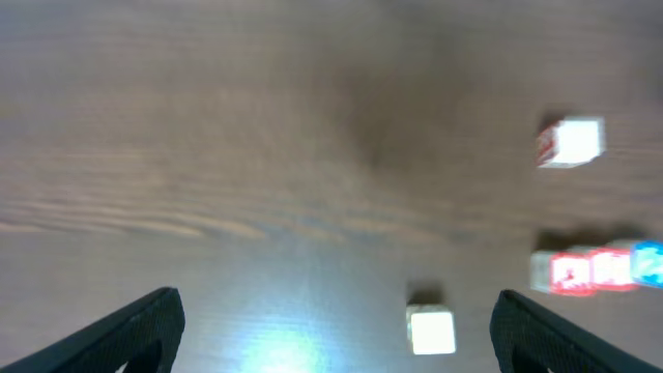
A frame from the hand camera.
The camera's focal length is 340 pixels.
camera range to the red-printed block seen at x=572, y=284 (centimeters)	26
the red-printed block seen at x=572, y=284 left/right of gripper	right
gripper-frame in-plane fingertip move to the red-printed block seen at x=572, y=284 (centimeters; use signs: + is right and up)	(18, -11)
